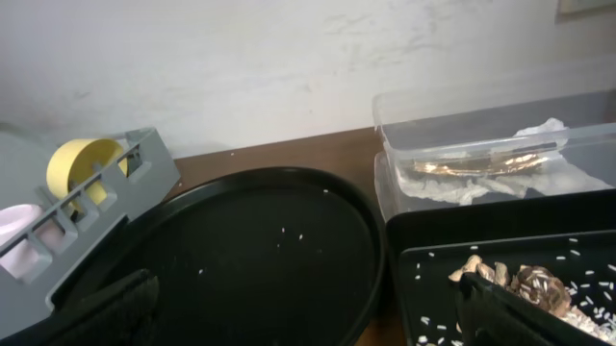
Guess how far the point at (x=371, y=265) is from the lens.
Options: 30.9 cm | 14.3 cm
30.9 cm
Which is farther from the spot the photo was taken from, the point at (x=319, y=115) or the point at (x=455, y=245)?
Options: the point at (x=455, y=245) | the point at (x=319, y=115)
the point at (x=319, y=115)
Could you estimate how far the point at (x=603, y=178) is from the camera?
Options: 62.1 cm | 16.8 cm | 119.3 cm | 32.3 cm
32.3 cm
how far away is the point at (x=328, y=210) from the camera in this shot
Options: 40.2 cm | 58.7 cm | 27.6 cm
40.2 cm
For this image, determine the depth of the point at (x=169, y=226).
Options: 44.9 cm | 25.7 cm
44.9 cm
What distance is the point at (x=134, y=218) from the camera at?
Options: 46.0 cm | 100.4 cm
46.0 cm
